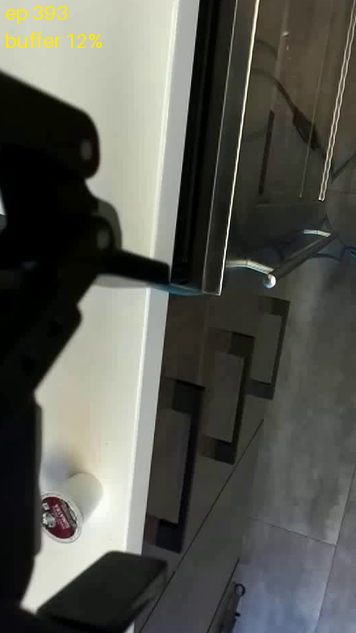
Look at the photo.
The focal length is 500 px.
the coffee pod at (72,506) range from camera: 44.1 centimeters
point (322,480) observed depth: 111.4 centimeters
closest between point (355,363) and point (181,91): point (181,91)
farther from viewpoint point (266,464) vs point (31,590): point (266,464)
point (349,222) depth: 95.7 centimeters
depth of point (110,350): 43.0 centimeters
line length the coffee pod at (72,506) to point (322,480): 82.1 centimeters
